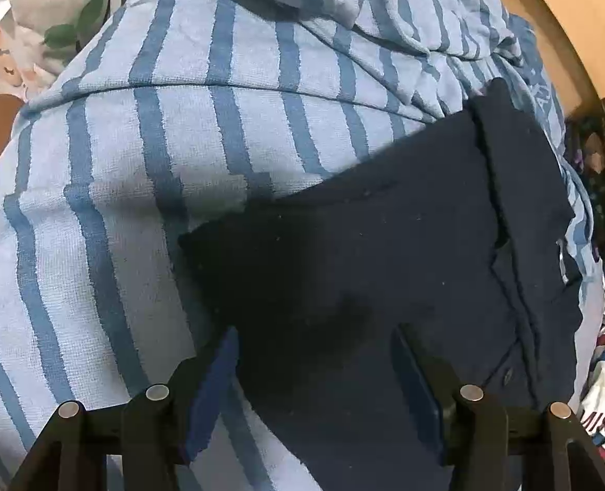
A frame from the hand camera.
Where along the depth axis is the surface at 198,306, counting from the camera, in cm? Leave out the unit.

14.8

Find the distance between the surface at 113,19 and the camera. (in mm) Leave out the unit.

140

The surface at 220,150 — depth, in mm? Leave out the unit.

157

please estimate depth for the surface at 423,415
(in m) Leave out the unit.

0.077

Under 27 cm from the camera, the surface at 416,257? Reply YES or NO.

YES

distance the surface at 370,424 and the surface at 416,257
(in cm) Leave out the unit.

11.5

